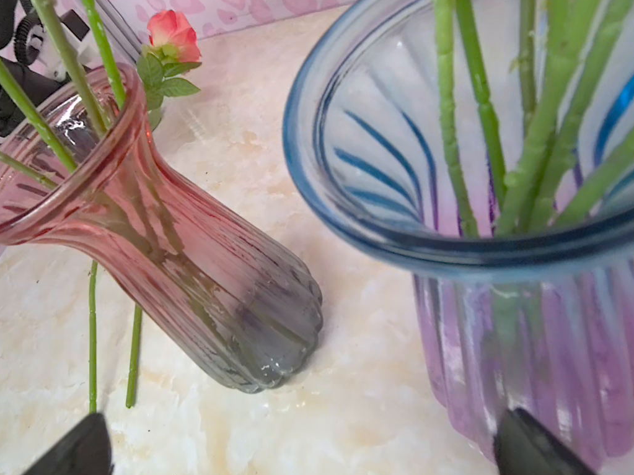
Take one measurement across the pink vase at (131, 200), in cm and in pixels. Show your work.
Real span ≈ 21.8 cm
Endpoints: (14, 132), (320, 312)
Apparent span = √((320 − 14)² + (312 − 132)²) = 355 px
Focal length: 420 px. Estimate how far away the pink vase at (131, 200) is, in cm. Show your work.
Distance = focal length × real span ÷ apparent span = 420 × 21.8 ÷ 355 = 25.8 cm
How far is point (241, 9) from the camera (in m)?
0.698
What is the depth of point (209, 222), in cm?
23.8
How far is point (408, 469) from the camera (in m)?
0.246
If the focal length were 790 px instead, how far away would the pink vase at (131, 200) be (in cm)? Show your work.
Distance = focal length × real span ÷ apparent span = 790 × 21.8 ÷ 355 = 48.5 cm
